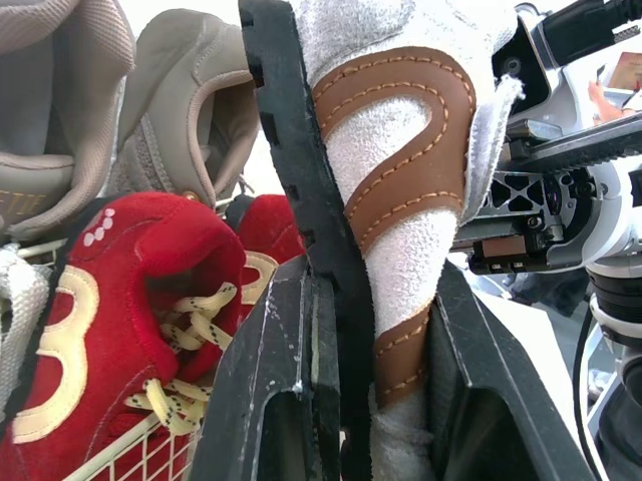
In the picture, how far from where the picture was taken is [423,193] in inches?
2.76

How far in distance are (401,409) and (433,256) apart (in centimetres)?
2.8

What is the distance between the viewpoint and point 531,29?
0.143 meters

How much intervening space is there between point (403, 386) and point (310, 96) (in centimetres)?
5.8

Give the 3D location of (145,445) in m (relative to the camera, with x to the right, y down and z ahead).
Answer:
(-0.069, 0.079, 0.149)

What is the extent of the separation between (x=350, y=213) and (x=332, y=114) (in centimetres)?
2.0

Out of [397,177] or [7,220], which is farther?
[7,220]

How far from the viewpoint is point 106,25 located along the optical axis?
5.23 inches

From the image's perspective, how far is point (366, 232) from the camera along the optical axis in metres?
0.073

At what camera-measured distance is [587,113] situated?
0.491 feet

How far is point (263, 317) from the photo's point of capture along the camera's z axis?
0.070 meters

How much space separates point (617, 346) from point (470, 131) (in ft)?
0.911

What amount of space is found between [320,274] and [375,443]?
3.3 cm

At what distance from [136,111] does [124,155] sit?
0.076 ft

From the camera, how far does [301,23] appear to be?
0.080 meters

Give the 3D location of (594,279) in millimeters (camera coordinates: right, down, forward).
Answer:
(178, 27, 263)

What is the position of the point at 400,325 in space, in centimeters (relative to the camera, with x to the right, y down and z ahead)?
(1.3, 1.5, 6.9)

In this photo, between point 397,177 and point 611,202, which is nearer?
point 397,177

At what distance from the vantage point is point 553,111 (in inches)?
6.00

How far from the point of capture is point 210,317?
0.153 meters

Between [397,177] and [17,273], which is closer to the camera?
[397,177]
